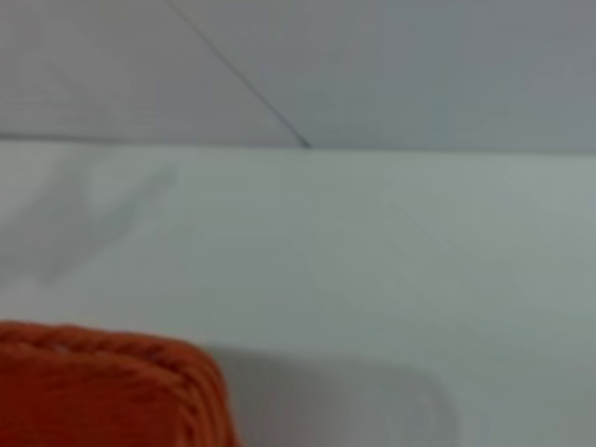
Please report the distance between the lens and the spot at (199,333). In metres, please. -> 0.494m, roughly.
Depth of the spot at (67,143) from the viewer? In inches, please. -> Somewhere near 25.3in.
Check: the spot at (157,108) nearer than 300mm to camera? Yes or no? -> No
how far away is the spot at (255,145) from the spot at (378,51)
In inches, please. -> Roughly 5.3in.
